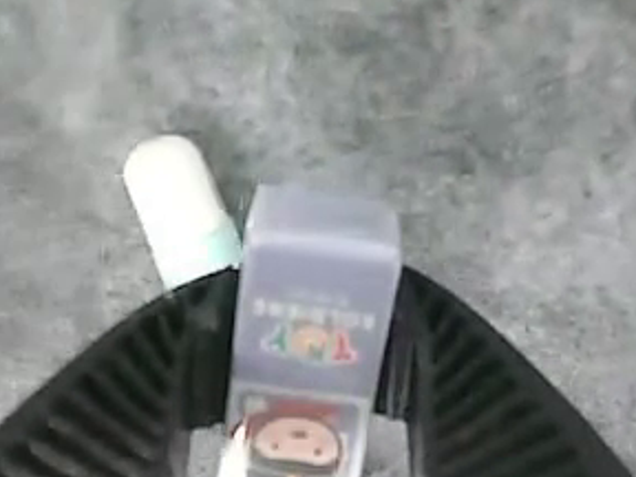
Question: From the camera's point of view, is the spot at pixel (427, 394) or the capped white stick at (179, 210) farther away?
Answer: The capped white stick at (179, 210)

Question: What depth does the camera see the spot at pixel (484, 210) at (centimeters)?
Answer: 14.9 cm

Question: Roughly how much farther back than the spot at pixel (279, 343) is the spot at pixel (387, 54) (centimeters)?
Answer: 2.3 cm

Question: Along the viewing direction, how far away is the spot at pixel (274, 252) (centimeters)?
Answer: 11.6 cm

Question: Find the depth of the spot at pixel (456, 76). Use centimeters.
Answer: 14.2 cm

